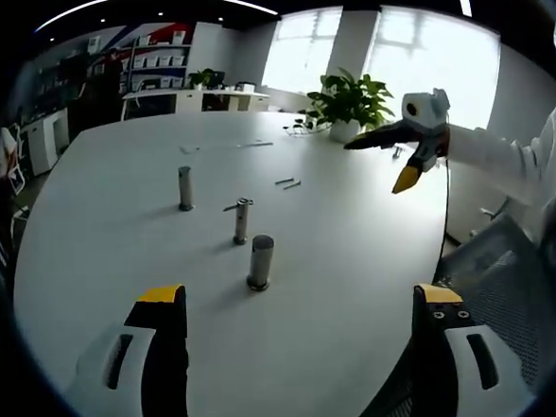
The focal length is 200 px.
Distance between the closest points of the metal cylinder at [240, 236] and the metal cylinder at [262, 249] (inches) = 2
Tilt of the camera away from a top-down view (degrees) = 56
